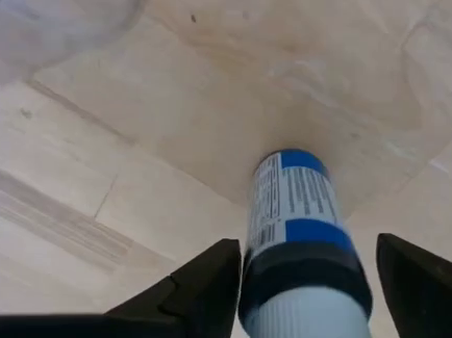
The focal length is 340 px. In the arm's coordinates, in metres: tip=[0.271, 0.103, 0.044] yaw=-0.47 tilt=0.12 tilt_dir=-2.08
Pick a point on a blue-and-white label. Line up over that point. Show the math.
Blue-and-white label: pixel (297, 225)
Going straight down, the gripper lands at: (300, 179)
Gap right in the image ≈ -0.005 m
Gap up in the image ≈ 0.018 m, after correcting for the viewing angle (in raw pixels, the point is below the landing spot)
Image right, in the arm's axes = (cos(yaw), sin(yaw)) = (cos(-0.47), sin(-0.47)) = (0.892, -0.453)
Image up, in the arm's axes = (-sin(yaw), cos(yaw)) = (0.453, 0.892)
Move = gap right × image right + gap up × image up = -0.005 × (0.892, -0.453) + 0.018 × (0.453, 0.892) = (0.004, 0.018) m
New position = tip + move = (0.271, 0.103) + (0.004, 0.018) = (0.275, 0.121) m
Length of the move = √(0.004² + 0.018²) = 0.018 m
Lined up before the move (within 0.02 m)? 0.018 < 0.02, so yes
